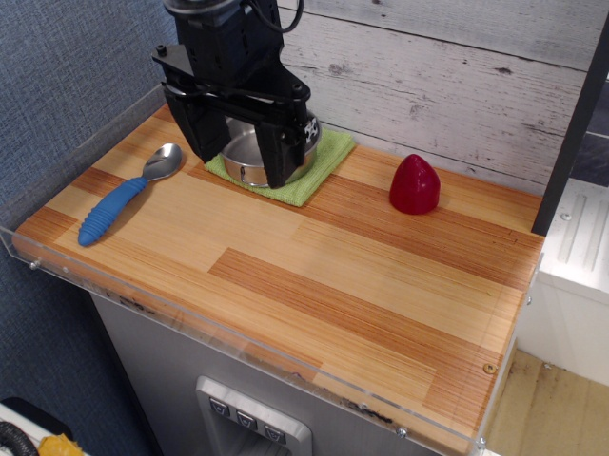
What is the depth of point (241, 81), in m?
0.29
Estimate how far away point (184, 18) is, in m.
0.26
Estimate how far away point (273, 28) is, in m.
0.30
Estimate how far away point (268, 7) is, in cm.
29.0
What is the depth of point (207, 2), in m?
0.26
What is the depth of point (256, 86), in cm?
28.8
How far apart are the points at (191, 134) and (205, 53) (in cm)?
6.6
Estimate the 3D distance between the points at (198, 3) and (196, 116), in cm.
8.5
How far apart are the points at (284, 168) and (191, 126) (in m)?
0.06
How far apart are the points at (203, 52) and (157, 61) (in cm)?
4.8
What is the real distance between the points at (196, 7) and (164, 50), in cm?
7.3
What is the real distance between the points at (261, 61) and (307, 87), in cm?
3.6
